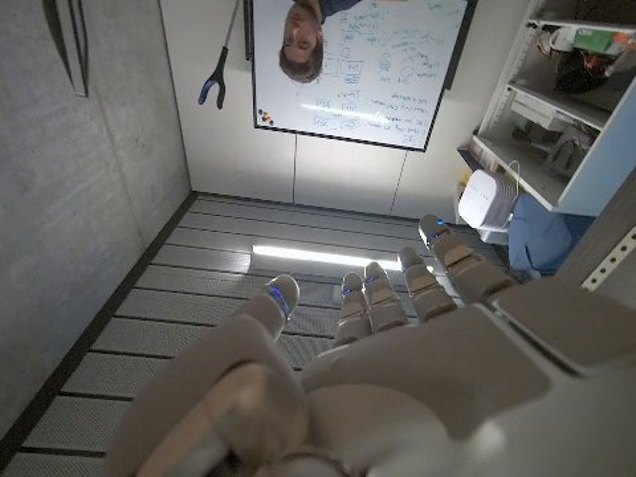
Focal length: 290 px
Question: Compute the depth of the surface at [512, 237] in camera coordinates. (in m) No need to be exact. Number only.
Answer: 1.7

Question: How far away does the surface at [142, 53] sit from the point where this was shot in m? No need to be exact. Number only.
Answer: 1.8

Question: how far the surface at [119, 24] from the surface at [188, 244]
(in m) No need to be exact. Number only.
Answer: 1.2

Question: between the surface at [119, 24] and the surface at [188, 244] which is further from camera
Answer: surface at [188, 244]

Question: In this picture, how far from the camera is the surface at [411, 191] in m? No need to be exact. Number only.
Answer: 2.6

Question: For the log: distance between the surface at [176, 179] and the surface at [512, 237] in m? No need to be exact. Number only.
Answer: 2.4

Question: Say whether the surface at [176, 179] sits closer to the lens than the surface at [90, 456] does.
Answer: No

